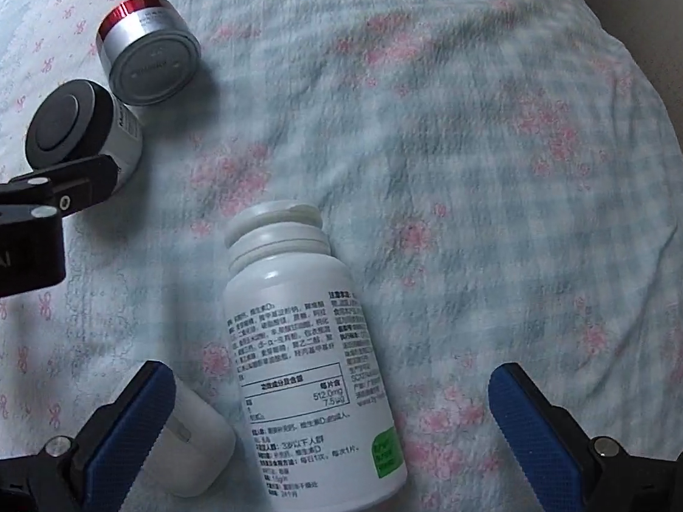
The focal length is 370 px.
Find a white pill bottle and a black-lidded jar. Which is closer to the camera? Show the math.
White pill bottle: at (316, 406), depth ≈ 10.1 cm
Black-lidded jar: at (80, 120), depth ≈ 13.1 cm
Depths: 10.1 < 13.1
Closer: white pill bottle
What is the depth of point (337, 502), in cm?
9.1
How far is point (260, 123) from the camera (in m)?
0.17
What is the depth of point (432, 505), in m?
0.13
